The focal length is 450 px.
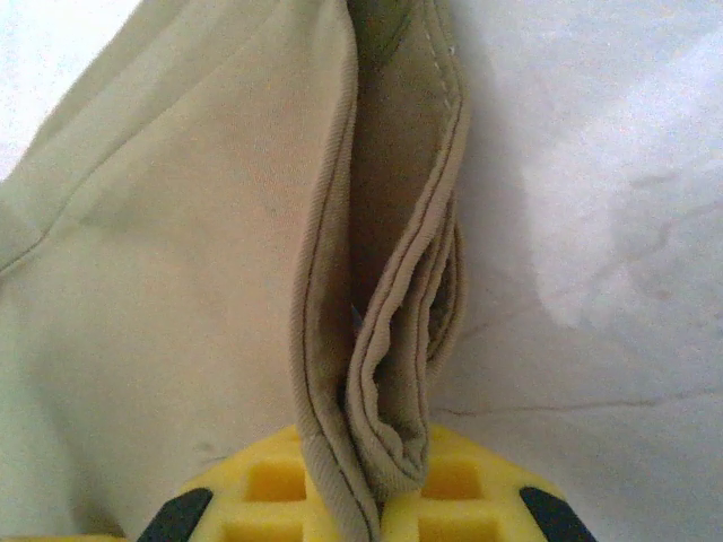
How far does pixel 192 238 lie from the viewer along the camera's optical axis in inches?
5.91

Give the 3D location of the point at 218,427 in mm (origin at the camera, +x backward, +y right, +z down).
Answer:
(-146, -45, 51)

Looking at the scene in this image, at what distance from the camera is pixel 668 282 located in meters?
0.078

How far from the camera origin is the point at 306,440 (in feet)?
0.228

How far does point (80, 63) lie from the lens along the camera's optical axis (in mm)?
195

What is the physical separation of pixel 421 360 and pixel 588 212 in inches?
1.68

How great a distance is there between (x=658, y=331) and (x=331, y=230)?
62 millimetres

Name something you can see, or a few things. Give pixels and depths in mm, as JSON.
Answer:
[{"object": "skirt", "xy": [171, 283], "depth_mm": 159}]

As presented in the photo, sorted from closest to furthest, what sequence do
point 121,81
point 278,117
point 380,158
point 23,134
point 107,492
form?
point 380,158, point 278,117, point 121,81, point 107,492, point 23,134

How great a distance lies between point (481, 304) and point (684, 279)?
0.037 meters

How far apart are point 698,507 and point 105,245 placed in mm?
197

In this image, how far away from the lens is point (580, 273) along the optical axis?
8.6 centimetres

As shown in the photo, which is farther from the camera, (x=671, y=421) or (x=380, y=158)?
(x=380, y=158)

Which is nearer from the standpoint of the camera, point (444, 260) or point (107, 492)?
point (444, 260)

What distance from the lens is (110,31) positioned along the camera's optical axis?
17.9 cm

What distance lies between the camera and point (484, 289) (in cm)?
9.7

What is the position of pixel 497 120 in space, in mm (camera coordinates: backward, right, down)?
(-93, 30, -32)

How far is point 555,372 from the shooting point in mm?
90
